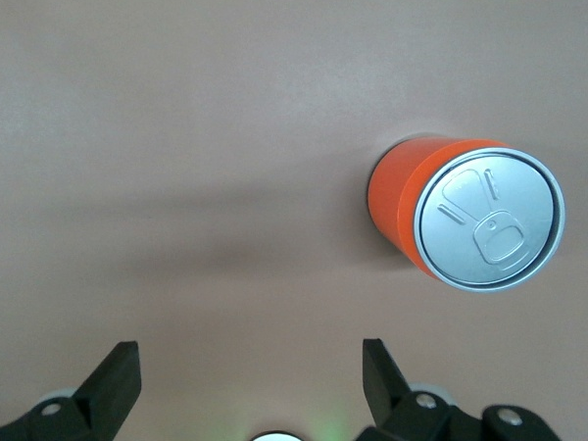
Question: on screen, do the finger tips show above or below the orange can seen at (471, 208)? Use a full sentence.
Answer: The finger tips appear below the orange can seen at (471, 208) in the picture.

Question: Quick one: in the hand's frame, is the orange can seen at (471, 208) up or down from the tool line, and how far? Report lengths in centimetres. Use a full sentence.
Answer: The gripper's vertical error to the orange can seen at (471, 208), expressed in its own frame, is 3.0cm up.

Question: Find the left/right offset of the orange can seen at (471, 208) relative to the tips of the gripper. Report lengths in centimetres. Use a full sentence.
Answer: For the fingers to line up with the orange can seen at (471, 208), the hand should shift 22.6cm right.

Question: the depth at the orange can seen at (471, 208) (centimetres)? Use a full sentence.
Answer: Looking through the camera, the orange can seen at (471, 208) is about 41.3cm away.

